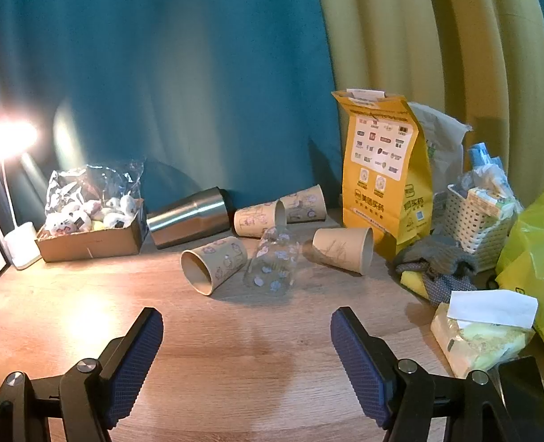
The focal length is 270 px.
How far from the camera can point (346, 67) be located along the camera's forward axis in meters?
0.471

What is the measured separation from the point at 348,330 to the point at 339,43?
1.757 feet

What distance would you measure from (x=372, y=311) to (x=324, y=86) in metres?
0.422

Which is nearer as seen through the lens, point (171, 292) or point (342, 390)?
point (342, 390)

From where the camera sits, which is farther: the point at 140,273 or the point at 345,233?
the point at 140,273

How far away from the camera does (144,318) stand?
9.5 centimetres

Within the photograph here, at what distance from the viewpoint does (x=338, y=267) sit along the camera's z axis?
16.47 inches

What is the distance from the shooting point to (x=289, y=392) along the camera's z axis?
240 mm

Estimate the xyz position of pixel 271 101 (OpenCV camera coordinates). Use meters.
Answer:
(0.003, -0.231, 0.493)

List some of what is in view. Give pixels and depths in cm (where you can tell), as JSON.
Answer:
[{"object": "yellow standing pouch", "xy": [384, 168], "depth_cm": 37.8}, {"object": "steel tumbler", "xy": [188, 216], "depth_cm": 49.0}, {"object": "clear plastic cup", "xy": [273, 263]}, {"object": "grey cloth", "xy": [433, 257], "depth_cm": 31.6}, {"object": "blue curtain", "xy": [162, 79], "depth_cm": 44.3}, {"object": "white basket", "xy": [473, 229], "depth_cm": 32.4}]

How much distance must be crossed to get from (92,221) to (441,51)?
0.820m

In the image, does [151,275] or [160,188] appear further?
[160,188]

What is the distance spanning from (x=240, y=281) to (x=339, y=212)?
0.289 meters

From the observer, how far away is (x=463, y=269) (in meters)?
0.282

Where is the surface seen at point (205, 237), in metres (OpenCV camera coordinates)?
(-0.130, 0.032, 0.526)

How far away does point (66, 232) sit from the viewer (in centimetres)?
43.4

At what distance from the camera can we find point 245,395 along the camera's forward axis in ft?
0.783

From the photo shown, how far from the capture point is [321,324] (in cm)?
32.1
